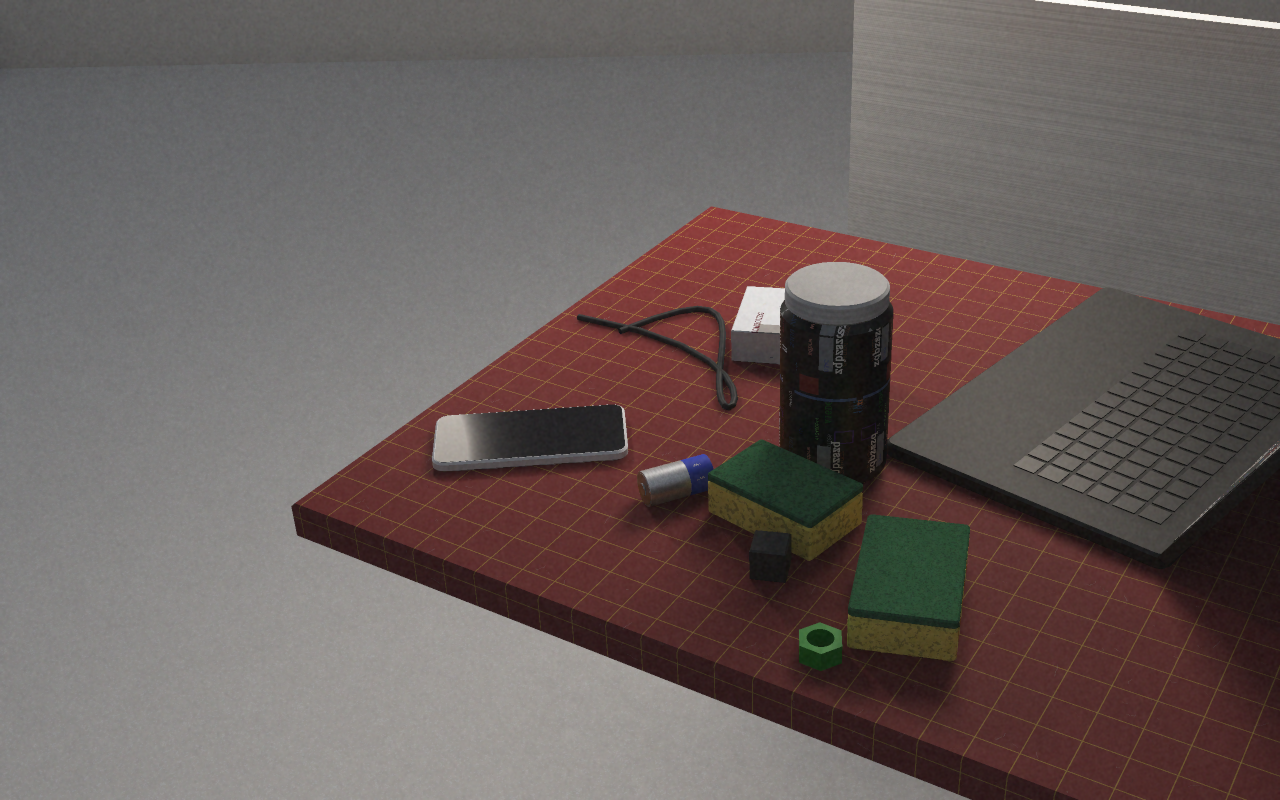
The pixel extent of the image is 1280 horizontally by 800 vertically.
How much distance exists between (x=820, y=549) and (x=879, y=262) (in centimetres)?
45.5

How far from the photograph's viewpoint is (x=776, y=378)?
120.2 centimetres

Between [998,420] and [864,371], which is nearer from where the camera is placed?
[864,371]

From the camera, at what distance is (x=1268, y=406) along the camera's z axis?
1.108 m

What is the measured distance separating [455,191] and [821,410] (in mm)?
3006

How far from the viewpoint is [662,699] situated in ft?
7.253

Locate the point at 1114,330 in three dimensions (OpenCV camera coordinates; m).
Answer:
(0.387, -0.057, 1.221)

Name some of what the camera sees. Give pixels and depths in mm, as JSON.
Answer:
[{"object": "phone", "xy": [530, 438], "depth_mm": 1125}]

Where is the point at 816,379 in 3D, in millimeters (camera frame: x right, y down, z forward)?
(120, -14, 1015)

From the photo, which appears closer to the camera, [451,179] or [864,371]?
[864,371]

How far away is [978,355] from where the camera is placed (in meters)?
1.219

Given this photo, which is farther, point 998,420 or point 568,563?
point 998,420

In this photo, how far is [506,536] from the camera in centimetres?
103.2

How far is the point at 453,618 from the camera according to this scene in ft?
7.859

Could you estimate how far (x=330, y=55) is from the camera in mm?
4897

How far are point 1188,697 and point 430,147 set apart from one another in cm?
356.6

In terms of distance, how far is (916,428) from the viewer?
110.6 cm

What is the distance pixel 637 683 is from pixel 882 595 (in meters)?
1.379
